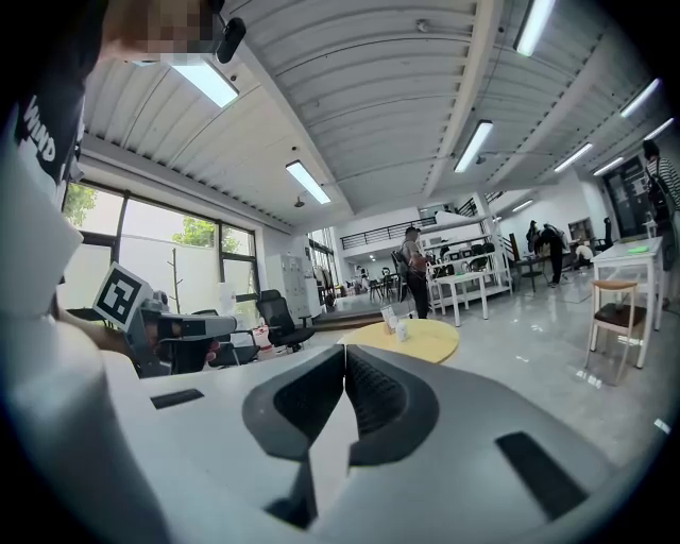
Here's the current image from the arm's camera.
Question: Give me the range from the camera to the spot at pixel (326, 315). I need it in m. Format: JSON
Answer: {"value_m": 4.21}

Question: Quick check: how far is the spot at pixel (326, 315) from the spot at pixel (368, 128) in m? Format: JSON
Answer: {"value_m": 4.07}

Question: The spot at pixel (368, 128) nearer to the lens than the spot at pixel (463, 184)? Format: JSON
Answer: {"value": true}

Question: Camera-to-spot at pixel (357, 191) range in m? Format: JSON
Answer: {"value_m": 3.33}

